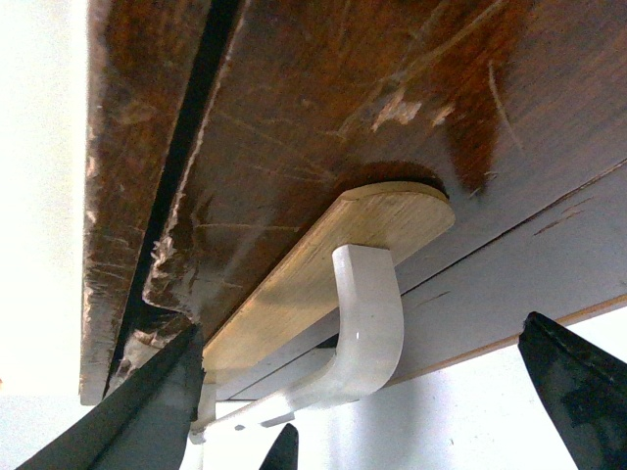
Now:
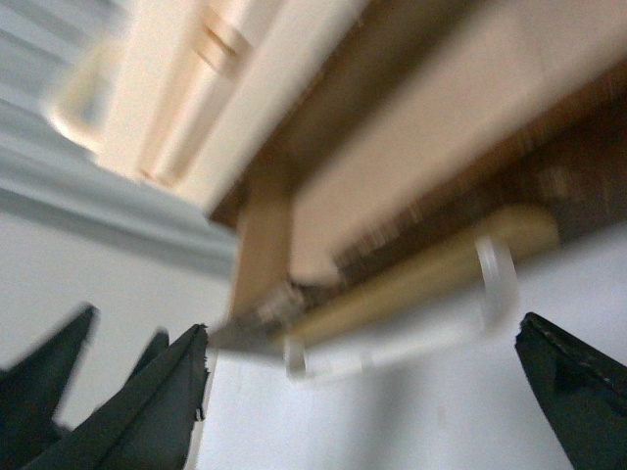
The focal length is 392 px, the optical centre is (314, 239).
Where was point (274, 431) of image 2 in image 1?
out of view
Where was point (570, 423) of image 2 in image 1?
on the gripper
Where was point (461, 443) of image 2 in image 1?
out of view
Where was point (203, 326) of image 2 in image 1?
on the gripper
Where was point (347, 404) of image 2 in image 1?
out of view
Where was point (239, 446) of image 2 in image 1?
out of view
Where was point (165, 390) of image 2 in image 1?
on the gripper
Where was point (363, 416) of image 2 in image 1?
out of view
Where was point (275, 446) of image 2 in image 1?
out of view
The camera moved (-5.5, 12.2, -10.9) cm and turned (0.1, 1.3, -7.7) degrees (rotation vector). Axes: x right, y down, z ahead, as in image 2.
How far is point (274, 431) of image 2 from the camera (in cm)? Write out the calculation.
Same point in image 1: out of view, so can't triangulate
Estimated depth ~ 52.9 cm
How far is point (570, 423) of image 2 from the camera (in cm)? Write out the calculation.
Same point in image 1: it moves with the camera, so can't triangulate
Estimated depth ~ 8.2 cm
